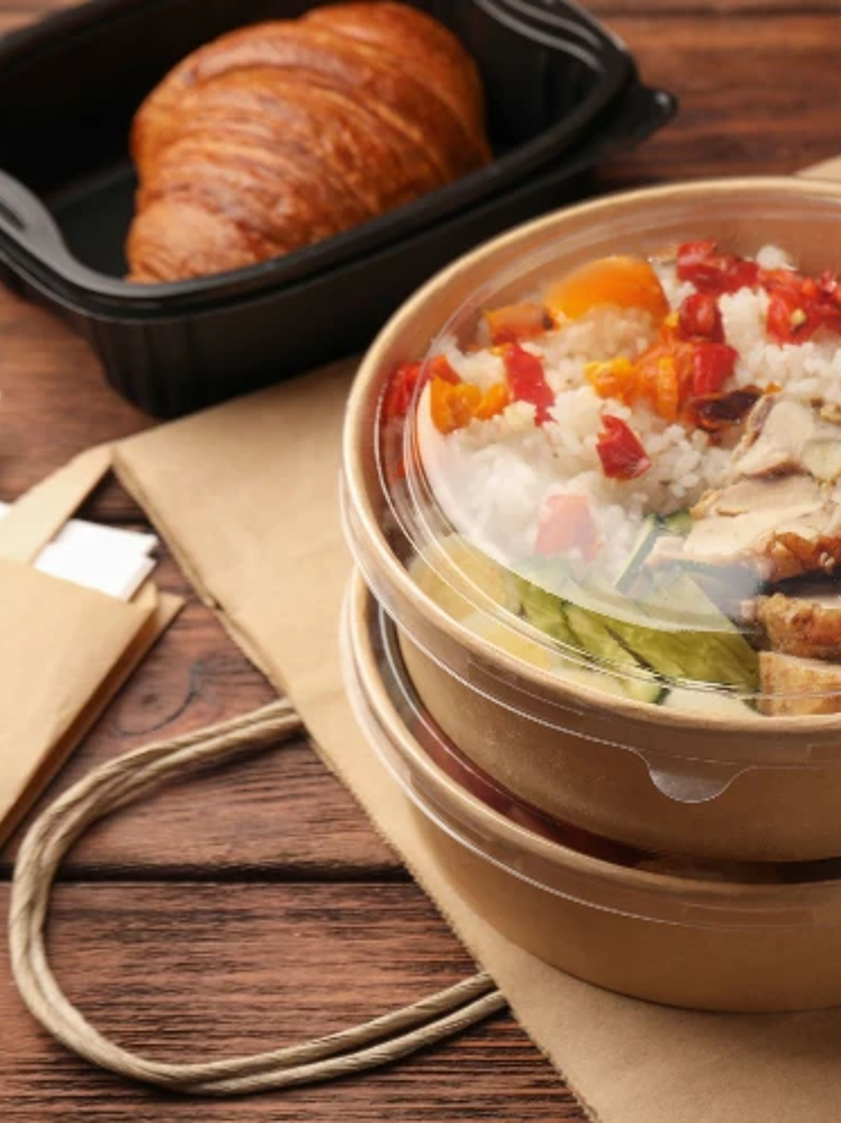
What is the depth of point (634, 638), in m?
0.636
